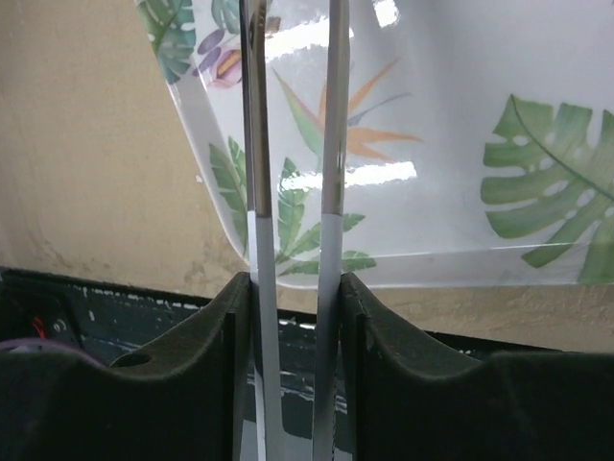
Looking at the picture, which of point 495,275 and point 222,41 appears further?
point 222,41

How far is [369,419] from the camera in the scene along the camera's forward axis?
0.246 ft

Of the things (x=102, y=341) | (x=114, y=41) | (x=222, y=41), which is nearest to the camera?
(x=222, y=41)

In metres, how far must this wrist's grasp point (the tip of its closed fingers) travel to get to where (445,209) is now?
0.09

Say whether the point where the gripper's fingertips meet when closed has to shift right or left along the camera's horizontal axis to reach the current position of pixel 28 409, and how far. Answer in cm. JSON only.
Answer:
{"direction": "left", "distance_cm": 1.8}

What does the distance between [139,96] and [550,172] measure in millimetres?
243

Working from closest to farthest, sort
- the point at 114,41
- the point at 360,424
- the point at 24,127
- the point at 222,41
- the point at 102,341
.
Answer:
1. the point at 360,424
2. the point at 222,41
3. the point at 114,41
4. the point at 24,127
5. the point at 102,341

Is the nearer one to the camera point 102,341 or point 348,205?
point 348,205

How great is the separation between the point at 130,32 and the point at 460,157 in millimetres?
209

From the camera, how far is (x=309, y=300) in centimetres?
27.7

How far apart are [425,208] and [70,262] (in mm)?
356

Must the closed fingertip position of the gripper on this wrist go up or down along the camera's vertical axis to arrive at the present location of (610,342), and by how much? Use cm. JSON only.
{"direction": "down", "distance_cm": 3.6}

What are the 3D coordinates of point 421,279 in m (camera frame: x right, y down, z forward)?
(0.059, 0.026, 0.216)

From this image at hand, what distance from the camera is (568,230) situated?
0.597 ft

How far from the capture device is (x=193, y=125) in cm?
23.9

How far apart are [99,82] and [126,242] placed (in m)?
0.13

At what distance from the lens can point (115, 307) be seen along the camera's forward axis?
39.3cm

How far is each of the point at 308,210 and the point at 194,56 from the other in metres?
0.11

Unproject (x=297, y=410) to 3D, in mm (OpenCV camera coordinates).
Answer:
(-7, 139, 317)

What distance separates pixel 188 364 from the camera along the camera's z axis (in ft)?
0.22

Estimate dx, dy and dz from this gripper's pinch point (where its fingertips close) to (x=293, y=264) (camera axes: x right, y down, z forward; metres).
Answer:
(-0.005, 0.004, 0.111)

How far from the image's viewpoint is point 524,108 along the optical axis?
17.0 centimetres

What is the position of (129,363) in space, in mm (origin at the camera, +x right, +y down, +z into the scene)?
(-30, 22, 69)

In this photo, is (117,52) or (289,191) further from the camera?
(117,52)

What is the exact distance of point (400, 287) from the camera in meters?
0.24

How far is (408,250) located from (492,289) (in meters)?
0.05

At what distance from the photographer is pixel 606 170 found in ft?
0.54
